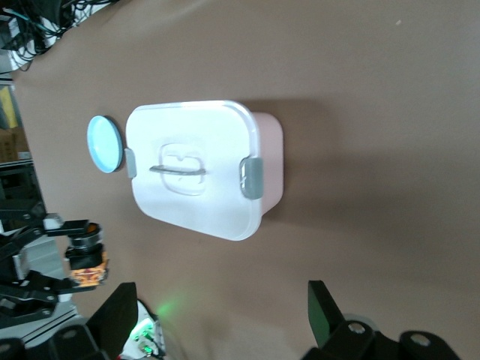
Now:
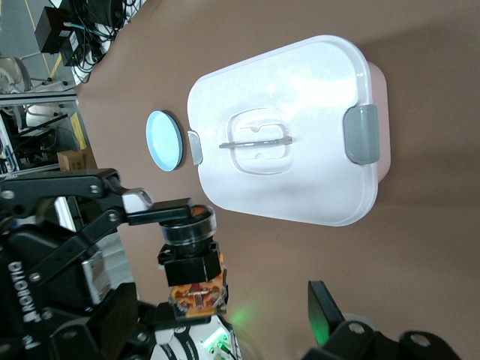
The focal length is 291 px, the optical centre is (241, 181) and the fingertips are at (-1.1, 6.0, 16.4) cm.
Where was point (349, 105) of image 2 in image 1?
[244, 156]
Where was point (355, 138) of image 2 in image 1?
[246, 180]
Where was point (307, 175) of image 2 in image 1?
[215, 200]
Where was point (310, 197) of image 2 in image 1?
[215, 217]
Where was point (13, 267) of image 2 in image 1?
out of view
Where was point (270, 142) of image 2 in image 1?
[188, 173]
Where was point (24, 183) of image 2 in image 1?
out of view
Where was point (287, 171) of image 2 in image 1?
[201, 195]
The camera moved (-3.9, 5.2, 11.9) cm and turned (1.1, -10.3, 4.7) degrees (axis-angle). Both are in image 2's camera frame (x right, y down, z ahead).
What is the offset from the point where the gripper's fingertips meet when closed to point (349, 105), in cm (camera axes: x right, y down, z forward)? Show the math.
Match in image 1: (244, 156)
Lens distortion: small
With the camera's turn undone = (244, 156) rotated by (-1.1, 10.3, -4.7) degrees = (295, 159)
Parallax in x = 295 − 349 = -54 px
Pixels from centre = 295 − 241 = 54 px
Depth = (focal length × move right − pixels from centre × move ahead) / parallax = (291 × (-3.9) − 54 × 11.9) / (-54) = (-1134.9 − 642.6) / (-54) = -1777.5 / (-54) = 32.9 cm
Right of the camera = (x − centre x) × depth / focal length = (349 − 241) × 32.9 / 291 = 12.2 cm
Down from the camera = (y − centre y) × depth / focal length = (105 − 181) × 32.9 / 291 = -8.6 cm
From the fingertips = (right, down, depth) − fingertips = (12.2, -8.6, 32.9) − (-1.1, 6.0, 16.4) = (13.3, -14.6, 16.5) cm
Between the fingers? no
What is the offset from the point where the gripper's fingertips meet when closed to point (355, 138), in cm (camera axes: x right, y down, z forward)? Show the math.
Match in image 1: (246, 180)
Lens distortion: small
With the camera's turn undone = (246, 180) rotated by (-1.1, 10.3, -4.7) degrees = (299, 183)
Parallax in x = 299 − 355 = -56 px
Pixels from centre = 299 − 241 = 58 px
Depth = (focal length × move right − pixels from centre × move ahead) / parallax = (291 × (-3.9) − 58 × 11.9) / (-56) = (-1134.9 − 690.2) / (-56) = -1825.1 / (-56) = 32.6 cm
Right of the camera = (x − centre x) × depth / focal length = (355 − 241) × 32.6 / 291 = 12.8 cm
Down from the camera = (y − centre y) × depth / focal length = (138 − 181) × 32.6 / 291 = -4.8 cm
From the fingertips = (right, down, depth) − fingertips = (12.8, -4.8, 32.6) − (-1.1, 6.0, 16.4) = (13.9, -10.8, 16.2) cm
Between the fingers? no
